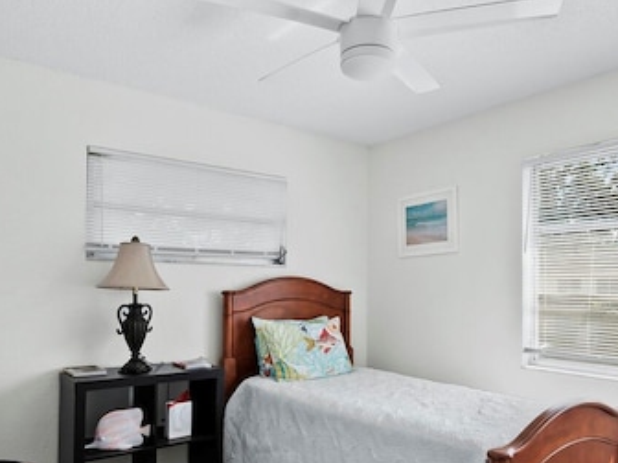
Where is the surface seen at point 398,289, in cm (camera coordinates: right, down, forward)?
(71, 47, 413)

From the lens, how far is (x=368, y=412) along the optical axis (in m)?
2.44

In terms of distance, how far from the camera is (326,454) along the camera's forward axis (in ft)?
8.35

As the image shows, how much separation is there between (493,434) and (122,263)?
2.10 metres

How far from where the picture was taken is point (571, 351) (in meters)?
2.97

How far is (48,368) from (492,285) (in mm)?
2716

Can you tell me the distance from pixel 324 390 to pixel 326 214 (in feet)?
5.42

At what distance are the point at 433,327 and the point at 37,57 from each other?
294cm

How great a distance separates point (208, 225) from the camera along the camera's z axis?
3657mm

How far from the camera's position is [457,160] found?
377cm

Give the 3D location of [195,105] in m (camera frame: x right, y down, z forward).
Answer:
(-0.73, -0.81, 3.69)

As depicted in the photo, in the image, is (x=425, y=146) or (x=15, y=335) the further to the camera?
(x=425, y=146)

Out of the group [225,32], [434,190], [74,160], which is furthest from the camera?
[434,190]

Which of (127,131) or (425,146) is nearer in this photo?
(127,131)

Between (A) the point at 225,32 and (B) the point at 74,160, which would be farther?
(B) the point at 74,160

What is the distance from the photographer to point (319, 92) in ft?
11.1

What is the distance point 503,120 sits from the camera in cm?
348

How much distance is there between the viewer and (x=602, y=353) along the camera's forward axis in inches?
112

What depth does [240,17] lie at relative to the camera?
8.29 ft

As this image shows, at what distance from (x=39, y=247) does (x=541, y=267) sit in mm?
2924

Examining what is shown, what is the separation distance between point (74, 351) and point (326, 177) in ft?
7.24

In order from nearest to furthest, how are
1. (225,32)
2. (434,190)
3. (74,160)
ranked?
1. (225,32)
2. (74,160)
3. (434,190)

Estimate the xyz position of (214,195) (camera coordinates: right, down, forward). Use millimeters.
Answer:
(-629, -227, 3708)
